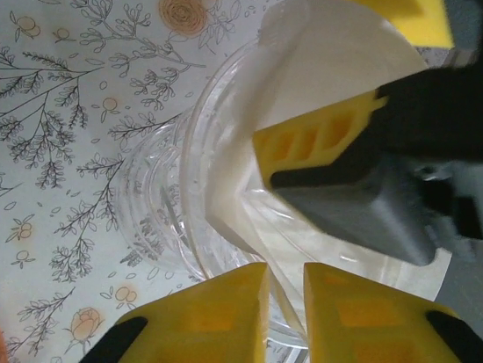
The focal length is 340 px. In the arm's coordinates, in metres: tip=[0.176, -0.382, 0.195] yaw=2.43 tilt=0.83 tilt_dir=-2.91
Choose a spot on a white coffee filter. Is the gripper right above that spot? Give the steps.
White coffee filter: at (334, 64)
Going straight down, the gripper lands at: (150, 241)
Gap right in the image ~ 0.023 m
Gap up in the image ~ 0.069 m
Image right, in the arm's axes = (cos(yaw), sin(yaw)) = (cos(2.43), sin(2.43)) = (-0.757, 0.653)
Image up, in the arm's axes = (-sin(yaw), cos(yaw)) = (-0.653, -0.757)
Move = gap right * image right + gap up * image up = 0.023 * (-0.757, 0.653) + 0.069 * (-0.653, -0.757) = (-0.062, -0.037) m
Goal = tip + move = (0.176, -0.382) + (-0.062, -0.037) = (0.114, -0.419) m
Length of the move = sqrt((-0.062)**2 + (-0.037)**2) = 0.072 m
Lined up (within 0.02 m)? 0.072 >= 0.02, so no
